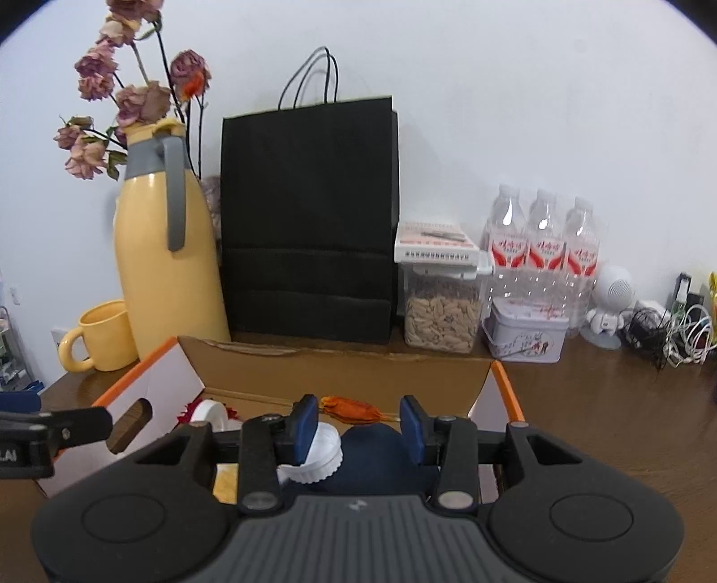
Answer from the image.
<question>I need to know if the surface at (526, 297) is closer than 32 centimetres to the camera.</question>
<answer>No</answer>
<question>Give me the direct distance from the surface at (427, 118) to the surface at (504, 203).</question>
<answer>Around 17.2 centimetres</answer>
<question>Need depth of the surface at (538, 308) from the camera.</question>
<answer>Around 41.6 centimetres</answer>
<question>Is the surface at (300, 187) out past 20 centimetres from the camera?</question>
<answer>Yes</answer>
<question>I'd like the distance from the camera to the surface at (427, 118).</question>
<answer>Around 42.4 centimetres</answer>
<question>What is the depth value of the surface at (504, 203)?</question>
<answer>Around 43.3 centimetres</answer>
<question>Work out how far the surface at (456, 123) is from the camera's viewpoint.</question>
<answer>Around 41.9 centimetres</answer>
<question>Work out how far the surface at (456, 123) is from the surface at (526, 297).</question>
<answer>Around 28.0 centimetres</answer>
